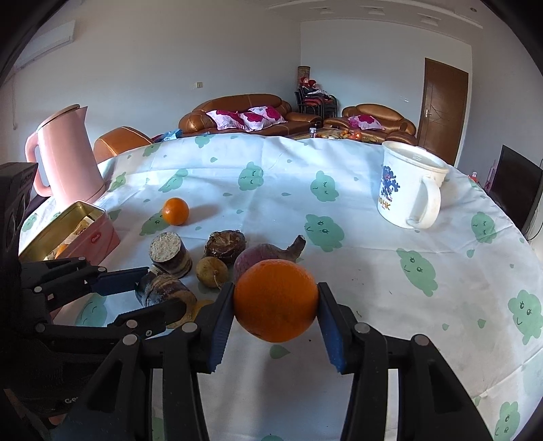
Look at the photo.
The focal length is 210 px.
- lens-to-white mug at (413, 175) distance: 19 cm
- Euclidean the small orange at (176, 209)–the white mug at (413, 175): 29 cm
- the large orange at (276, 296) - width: 4 cm
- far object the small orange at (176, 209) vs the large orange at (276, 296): the small orange
